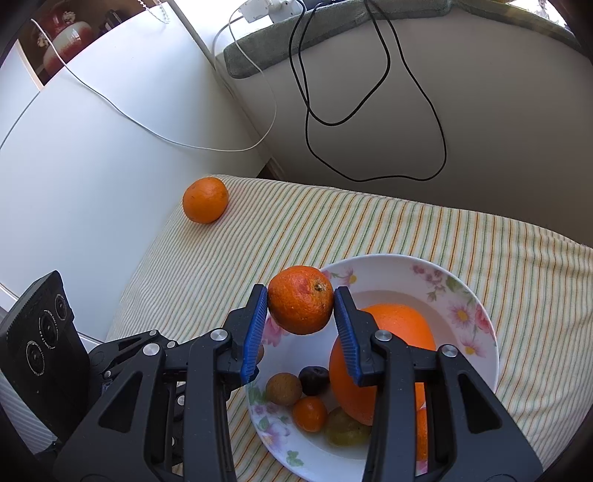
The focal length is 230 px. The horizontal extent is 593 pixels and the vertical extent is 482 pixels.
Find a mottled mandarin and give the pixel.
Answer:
(300, 309)

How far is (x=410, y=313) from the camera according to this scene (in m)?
0.11

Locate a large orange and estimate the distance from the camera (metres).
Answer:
[400, 326], 0.099 metres

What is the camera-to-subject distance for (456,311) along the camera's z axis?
0.12 metres

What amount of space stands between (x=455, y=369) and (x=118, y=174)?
463 millimetres

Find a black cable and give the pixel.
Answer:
(372, 92)

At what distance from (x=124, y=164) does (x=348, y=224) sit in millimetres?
379

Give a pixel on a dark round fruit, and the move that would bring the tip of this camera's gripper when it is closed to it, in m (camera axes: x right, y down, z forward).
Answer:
(314, 380), offset (0.010, 0.064, 0.004)

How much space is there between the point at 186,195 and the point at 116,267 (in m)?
0.22

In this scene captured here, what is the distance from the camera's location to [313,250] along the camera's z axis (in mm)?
222

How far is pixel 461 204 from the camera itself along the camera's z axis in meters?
0.37

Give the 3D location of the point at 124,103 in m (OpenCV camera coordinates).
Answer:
(-0.302, -0.229, 0.261)

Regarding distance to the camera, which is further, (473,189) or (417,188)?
(417,188)

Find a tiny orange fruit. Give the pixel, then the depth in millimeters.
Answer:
[309, 414], 116 millimeters

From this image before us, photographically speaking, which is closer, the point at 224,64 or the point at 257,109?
the point at 224,64

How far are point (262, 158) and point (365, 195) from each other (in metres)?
0.39

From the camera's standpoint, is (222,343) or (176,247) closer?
(222,343)

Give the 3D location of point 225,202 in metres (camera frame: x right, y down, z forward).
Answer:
(-0.102, -0.045, 0.309)

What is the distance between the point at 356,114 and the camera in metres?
0.34

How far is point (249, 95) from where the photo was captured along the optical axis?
0.41 m

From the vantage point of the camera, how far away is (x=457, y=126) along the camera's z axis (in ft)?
0.84

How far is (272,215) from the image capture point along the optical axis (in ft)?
0.88
